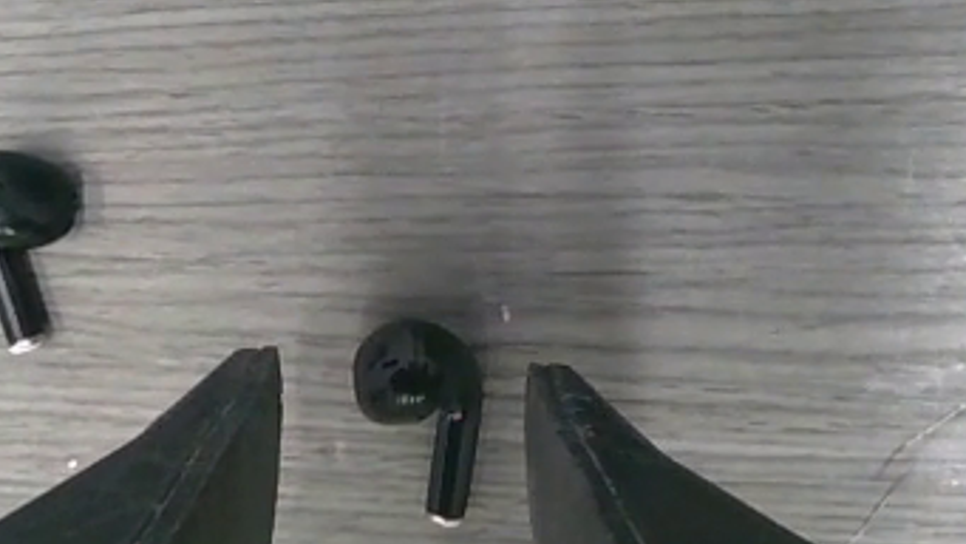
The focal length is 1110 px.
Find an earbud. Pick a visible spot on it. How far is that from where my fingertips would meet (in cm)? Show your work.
Where the fingertips would meet: pixel (397, 390), depth ≈ 14.9 cm
Earbud: pixel (417, 372), depth ≈ 15.7 cm
Ahead = object depth - fingertip depth = 15.7 - 14.9 = 0.8 cm
Right of the fingertips ≈ 0.3 cm
Down from the fingertips ≈ -0.2 cm
Total distance = sqrt(ahead^2 + right^2 + down^2) = sqrt(0.8^2 + 0.3^2 + (-0.2)^2) = 0.9 cm
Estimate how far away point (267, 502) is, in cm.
13.8
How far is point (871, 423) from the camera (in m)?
0.16
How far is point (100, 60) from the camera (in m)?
0.17
